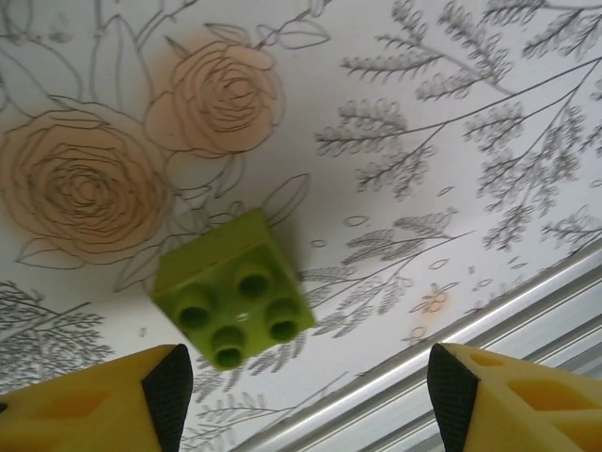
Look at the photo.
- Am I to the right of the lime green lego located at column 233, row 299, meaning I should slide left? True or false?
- True
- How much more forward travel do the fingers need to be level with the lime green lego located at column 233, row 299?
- Roughly 0.2 inches
